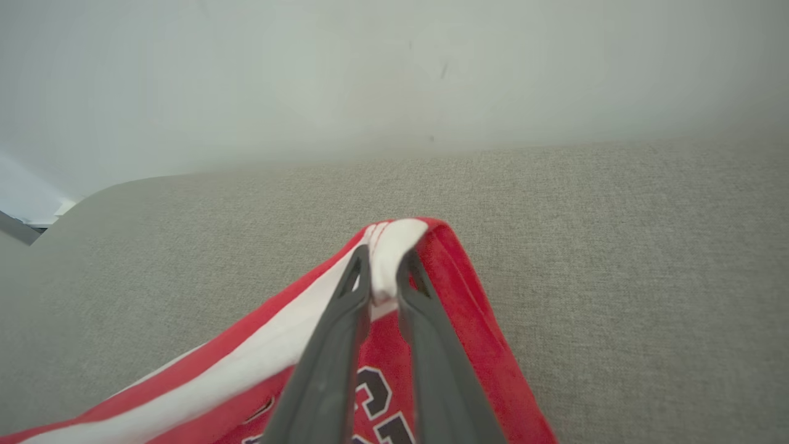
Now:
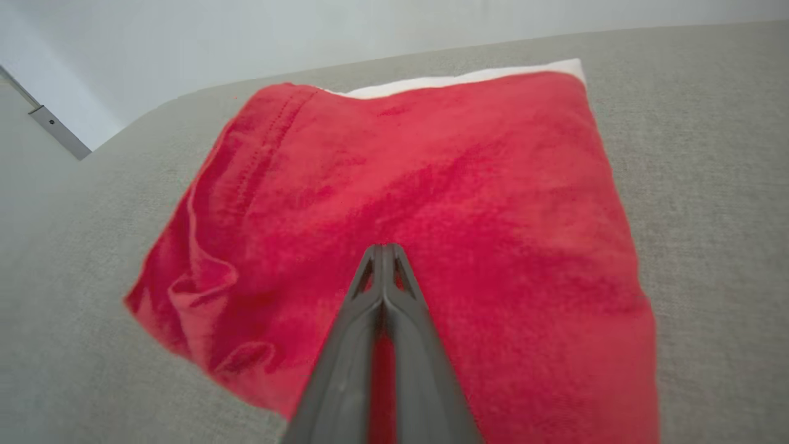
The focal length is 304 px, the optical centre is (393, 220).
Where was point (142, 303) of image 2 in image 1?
moved
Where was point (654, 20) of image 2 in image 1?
[651, 77]
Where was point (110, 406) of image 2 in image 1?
out of view
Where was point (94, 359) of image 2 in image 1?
out of view
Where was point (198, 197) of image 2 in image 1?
moved
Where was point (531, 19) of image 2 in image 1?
[492, 82]
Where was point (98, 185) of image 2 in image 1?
out of view
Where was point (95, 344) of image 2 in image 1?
out of view
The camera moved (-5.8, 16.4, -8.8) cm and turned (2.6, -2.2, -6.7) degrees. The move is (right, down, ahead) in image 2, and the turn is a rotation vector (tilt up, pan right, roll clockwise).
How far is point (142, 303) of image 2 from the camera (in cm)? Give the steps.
Same point in image 1: it moved, so can't triangulate
Depth ≈ 11.1 cm
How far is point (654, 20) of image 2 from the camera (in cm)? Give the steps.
Same point in image 1: (651, 77)
Lens distortion: too large to triangulate
Depth ≈ 37.8 cm
